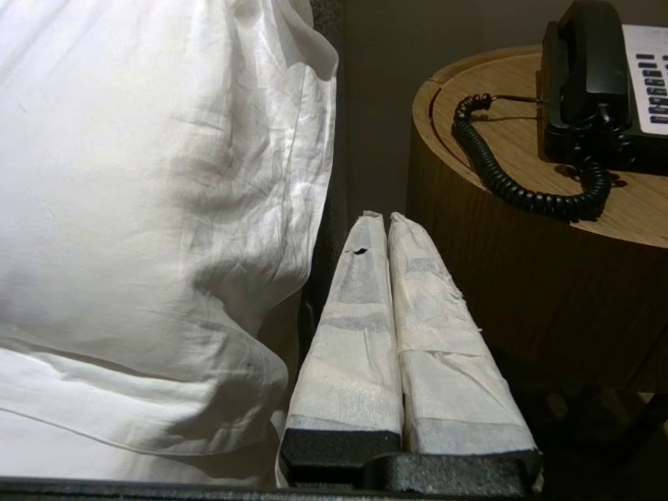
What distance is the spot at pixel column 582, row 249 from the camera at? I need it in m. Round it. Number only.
0.33

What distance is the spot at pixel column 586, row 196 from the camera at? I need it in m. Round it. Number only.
0.32

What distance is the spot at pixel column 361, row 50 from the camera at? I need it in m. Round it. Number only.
0.71

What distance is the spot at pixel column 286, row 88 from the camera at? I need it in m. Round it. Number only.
0.41

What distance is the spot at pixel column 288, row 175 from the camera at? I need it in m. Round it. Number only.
0.41

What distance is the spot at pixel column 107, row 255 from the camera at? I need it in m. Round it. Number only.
0.26

